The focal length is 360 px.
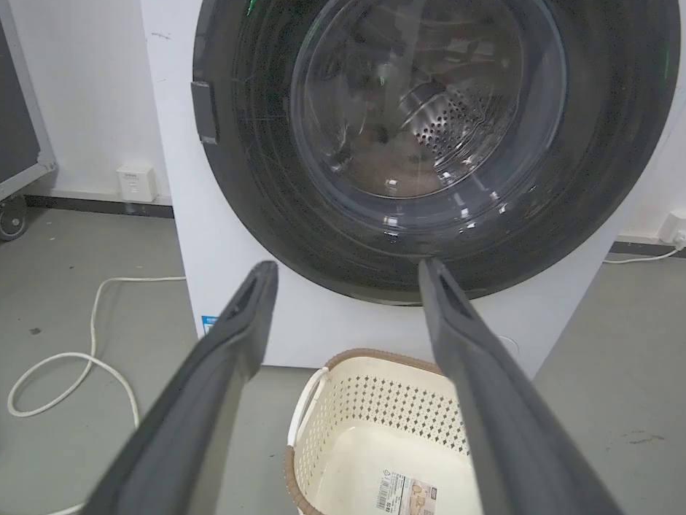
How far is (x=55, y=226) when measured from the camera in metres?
1.042

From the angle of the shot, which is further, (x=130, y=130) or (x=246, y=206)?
(x=130, y=130)

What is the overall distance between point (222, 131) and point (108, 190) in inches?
35.65

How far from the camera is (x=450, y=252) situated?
0.455 metres

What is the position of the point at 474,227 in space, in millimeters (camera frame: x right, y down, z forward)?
(168, -37, 450)

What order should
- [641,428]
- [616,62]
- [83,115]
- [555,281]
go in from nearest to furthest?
[616,62] < [555,281] < [641,428] < [83,115]

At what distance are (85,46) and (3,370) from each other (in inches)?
29.89

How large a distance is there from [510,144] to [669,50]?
170 mm

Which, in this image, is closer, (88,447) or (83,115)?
(88,447)

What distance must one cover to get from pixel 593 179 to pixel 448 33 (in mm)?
227

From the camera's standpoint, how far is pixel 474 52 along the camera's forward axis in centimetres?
38.0

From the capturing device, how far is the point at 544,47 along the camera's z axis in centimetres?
36.4

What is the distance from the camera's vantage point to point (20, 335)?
0.707m

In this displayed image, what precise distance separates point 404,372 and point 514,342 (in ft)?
0.683

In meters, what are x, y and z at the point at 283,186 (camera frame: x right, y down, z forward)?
(-0.073, -0.086, 0.434)

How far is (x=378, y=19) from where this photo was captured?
366mm

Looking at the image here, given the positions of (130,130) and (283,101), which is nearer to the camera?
(283,101)

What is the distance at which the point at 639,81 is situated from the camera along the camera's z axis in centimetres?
32.5

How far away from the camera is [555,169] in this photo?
39.6 centimetres

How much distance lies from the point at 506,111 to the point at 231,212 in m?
0.367

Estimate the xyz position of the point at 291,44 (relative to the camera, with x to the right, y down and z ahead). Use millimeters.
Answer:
(-54, -224, 366)

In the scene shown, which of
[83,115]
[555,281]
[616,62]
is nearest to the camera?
[616,62]

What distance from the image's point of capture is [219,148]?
0.396m
